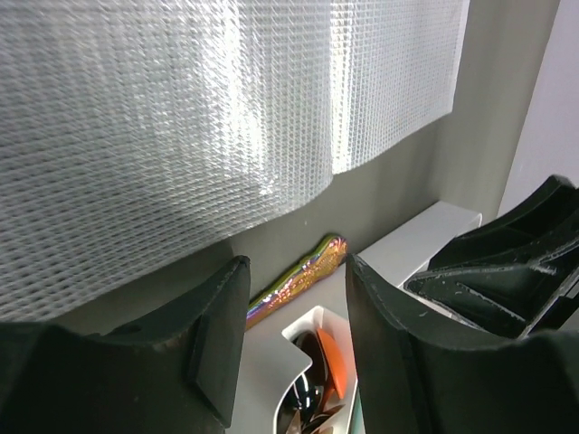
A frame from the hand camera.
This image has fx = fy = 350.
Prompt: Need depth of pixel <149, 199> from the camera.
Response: Around 0.109 meters.

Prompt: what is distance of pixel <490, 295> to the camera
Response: Around 0.237 meters.

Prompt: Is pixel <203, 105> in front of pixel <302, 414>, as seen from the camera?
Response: Yes.

